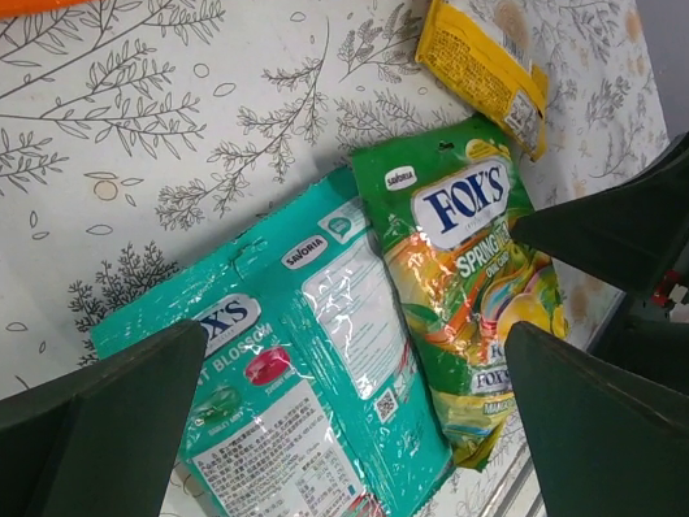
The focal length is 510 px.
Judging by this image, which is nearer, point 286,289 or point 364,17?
point 286,289

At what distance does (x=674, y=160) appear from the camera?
258mm

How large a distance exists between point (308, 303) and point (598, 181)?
32.6 centimetres

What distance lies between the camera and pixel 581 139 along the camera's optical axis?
1.321ft

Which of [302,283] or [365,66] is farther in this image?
[365,66]

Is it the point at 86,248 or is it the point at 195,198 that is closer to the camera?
the point at 86,248

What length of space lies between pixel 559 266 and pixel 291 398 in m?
0.259

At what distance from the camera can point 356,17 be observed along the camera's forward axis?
257 mm

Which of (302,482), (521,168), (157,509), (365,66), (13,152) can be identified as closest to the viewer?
(157,509)

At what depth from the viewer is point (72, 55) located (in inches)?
6.92

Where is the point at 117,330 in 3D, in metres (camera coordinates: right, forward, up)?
(-0.071, 0.161, -0.023)

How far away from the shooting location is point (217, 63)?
0.684 ft

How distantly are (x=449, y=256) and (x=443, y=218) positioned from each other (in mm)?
19

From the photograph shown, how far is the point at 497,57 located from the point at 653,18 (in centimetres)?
35.2

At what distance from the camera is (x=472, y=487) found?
0.970ft

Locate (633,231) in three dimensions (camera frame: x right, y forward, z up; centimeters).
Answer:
(15.7, 26.6, 1.4)

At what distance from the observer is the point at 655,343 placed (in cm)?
38.3

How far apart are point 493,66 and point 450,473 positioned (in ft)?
0.749

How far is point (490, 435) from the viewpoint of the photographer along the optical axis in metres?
0.252

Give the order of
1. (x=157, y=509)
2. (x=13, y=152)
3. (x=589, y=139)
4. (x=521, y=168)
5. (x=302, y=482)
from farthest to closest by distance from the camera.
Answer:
1. (x=589, y=139)
2. (x=521, y=168)
3. (x=302, y=482)
4. (x=13, y=152)
5. (x=157, y=509)

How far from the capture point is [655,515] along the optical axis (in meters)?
0.074

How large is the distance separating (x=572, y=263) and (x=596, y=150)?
18.7 cm

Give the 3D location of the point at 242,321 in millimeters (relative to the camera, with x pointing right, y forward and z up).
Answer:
(-37, 186, -23)
